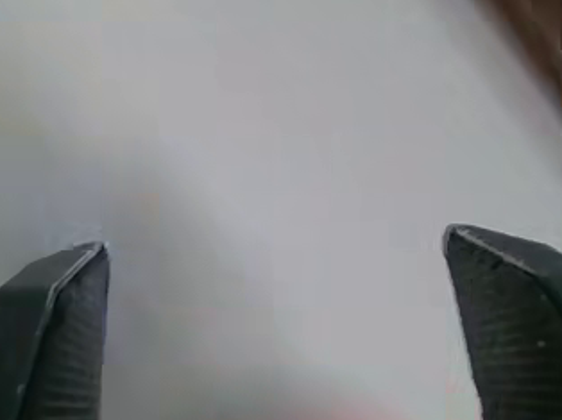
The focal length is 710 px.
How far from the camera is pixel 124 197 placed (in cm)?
23.7

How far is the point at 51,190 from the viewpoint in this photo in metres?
0.217

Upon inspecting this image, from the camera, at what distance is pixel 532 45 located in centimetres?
59.6

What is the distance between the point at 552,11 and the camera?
622 mm

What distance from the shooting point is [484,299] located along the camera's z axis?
0.307 ft

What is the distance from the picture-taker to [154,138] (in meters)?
0.258

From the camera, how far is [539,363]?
0.077 metres

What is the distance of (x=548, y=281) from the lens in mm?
77

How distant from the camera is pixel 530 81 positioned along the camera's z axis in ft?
1.847
